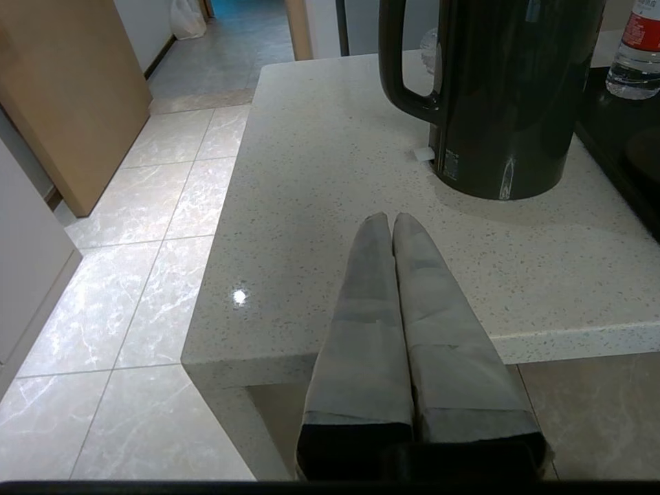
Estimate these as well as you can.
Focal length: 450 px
Input: What distance separates pixel (155, 411) from the camera?
Output: 126.3 centimeters
Input: In terms of depth, which comes first from the camera: the kettle at (504, 96) or pixel (45, 141)?
Output: the kettle at (504, 96)
Input: Can you estimate how far the kettle at (504, 96) is from pixel (575, 390)?
Output: 107.2 centimeters
Input: the depth at pixel (535, 284)?
Output: 35.6 centimeters
